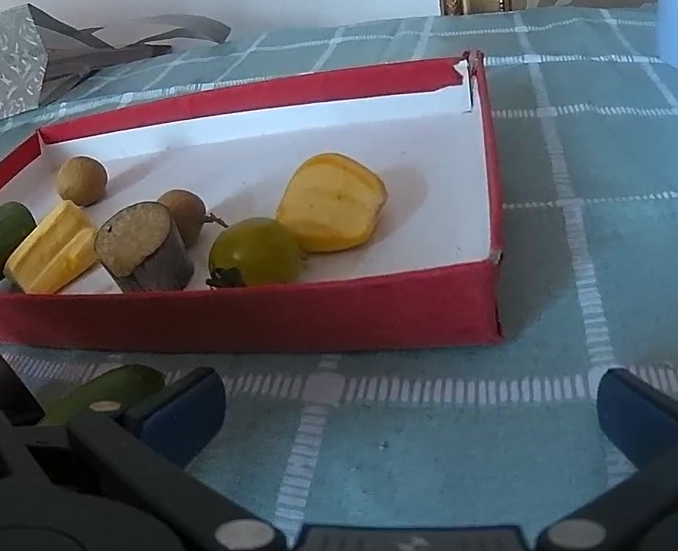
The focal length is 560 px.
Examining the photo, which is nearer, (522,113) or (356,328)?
(356,328)

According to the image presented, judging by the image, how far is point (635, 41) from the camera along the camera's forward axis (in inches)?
15.89

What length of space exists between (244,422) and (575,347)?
0.362 feet

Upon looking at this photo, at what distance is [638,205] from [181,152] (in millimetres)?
270

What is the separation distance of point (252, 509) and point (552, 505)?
0.083 m

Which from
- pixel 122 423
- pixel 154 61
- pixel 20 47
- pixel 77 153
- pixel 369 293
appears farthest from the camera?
pixel 154 61

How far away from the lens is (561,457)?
144mm

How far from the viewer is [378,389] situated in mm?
178

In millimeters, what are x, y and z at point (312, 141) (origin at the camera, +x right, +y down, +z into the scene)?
(-16, -77, 322)

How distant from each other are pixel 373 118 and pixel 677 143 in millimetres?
177

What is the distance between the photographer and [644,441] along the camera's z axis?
0.099 meters

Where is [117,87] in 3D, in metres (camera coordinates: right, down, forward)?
(-0.238, -0.191, 0.543)

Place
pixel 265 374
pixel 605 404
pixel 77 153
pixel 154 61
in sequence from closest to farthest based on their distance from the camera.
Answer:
pixel 605 404, pixel 265 374, pixel 77 153, pixel 154 61

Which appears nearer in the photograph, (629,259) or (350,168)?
(629,259)

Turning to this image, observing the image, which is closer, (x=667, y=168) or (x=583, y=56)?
(x=667, y=168)

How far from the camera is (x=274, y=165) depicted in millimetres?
308

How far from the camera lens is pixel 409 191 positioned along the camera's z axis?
0.849ft

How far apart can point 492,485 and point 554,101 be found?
0.877 ft

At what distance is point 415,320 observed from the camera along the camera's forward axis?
17.6 centimetres

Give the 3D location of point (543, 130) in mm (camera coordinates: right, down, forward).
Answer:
(115, -82, 300)

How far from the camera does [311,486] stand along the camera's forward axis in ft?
0.509

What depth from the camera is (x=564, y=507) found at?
13.1 centimetres

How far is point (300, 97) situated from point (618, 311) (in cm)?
22.7
